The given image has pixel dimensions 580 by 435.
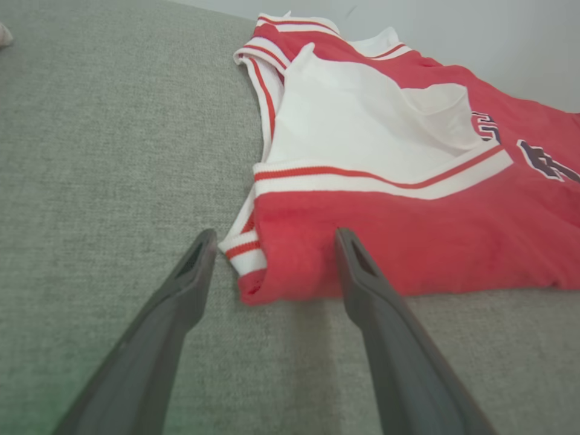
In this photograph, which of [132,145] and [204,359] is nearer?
[204,359]

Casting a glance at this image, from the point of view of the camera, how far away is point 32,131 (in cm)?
11.3

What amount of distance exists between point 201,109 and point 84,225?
8.7 centimetres

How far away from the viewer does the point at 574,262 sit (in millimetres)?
164

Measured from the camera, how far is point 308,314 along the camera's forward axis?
108mm

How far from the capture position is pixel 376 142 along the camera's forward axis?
170 millimetres

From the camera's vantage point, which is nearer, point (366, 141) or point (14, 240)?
point (14, 240)

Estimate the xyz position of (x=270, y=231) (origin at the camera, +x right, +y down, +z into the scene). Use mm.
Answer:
(-8, 6, 113)

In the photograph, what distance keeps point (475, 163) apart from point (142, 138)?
0.594ft

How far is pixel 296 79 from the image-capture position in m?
0.181

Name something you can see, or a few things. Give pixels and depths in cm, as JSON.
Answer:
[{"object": "jersey", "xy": [429, 242], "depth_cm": 13.7}]

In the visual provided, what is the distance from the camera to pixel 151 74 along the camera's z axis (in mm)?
160

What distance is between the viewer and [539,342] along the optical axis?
14.3 centimetres

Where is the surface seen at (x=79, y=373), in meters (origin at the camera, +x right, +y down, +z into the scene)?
(-0.059, 0.044, 0.075)

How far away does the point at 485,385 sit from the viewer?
11.9 centimetres

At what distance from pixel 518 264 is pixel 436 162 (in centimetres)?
6.8

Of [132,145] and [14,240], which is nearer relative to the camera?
[14,240]

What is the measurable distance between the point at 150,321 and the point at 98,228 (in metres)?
0.052
